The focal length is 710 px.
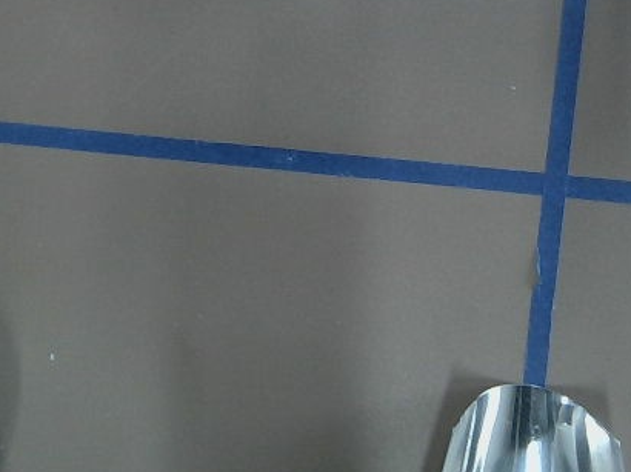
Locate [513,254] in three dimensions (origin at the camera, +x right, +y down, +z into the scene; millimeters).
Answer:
(88, 8, 314)

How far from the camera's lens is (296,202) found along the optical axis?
0.325 metres

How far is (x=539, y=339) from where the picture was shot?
315mm

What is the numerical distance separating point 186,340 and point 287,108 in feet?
0.382

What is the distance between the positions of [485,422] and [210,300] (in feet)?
0.441

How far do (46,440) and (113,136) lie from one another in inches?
5.76

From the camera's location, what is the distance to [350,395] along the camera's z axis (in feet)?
1.080

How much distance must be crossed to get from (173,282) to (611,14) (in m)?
0.231

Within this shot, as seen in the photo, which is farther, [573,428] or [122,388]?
[122,388]

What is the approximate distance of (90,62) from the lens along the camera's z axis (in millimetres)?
332

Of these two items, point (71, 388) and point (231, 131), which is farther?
point (71, 388)

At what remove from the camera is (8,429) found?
353mm

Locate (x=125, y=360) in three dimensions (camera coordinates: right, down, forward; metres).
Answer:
(-0.087, 0.057, 0.342)

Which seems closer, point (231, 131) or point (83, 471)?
point (231, 131)

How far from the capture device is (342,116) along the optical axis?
319 mm

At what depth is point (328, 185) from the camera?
1.057 feet

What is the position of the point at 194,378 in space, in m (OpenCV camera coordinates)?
(-0.055, 0.065, 0.339)

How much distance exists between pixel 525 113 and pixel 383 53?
0.225 ft

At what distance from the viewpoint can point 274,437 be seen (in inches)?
13.22

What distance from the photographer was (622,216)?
30.6 cm

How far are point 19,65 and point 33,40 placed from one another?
13mm
